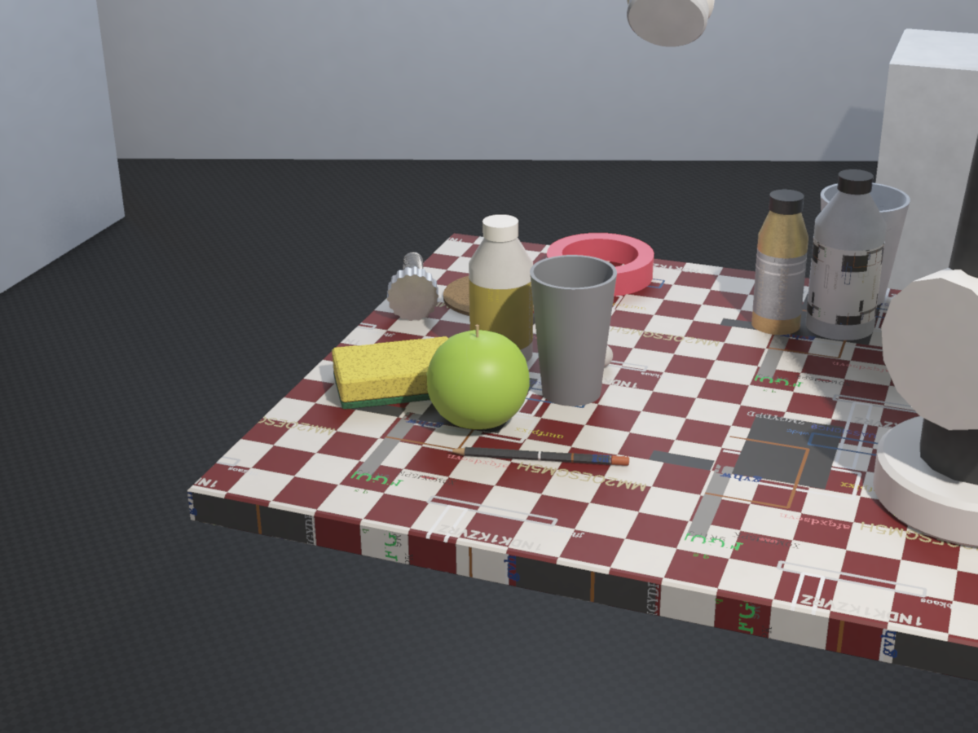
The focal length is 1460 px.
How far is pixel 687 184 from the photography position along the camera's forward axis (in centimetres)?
368.8

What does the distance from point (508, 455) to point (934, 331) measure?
33.5 cm

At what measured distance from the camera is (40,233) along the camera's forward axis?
3219 millimetres

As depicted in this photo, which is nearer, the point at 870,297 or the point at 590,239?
the point at 870,297

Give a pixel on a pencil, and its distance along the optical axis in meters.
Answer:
(543, 456), 1.133 meters

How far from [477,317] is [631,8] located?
0.296m

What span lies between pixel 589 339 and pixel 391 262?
210.3cm

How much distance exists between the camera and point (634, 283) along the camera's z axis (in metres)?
1.418

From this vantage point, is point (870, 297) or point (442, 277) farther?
point (442, 277)

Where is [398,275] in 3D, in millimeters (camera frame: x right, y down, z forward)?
(-84, -84, 1354)

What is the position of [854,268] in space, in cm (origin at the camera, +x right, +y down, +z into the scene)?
(32.3, -8.7, 129.0)

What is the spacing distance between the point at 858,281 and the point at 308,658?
40.64 inches

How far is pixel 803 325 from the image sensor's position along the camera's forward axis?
135.1cm

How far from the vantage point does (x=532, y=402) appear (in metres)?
1.223

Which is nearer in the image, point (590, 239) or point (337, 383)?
point (337, 383)

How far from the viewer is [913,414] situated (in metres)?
1.197

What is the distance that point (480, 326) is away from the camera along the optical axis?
1.269 m

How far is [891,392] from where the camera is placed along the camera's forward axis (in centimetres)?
123.2
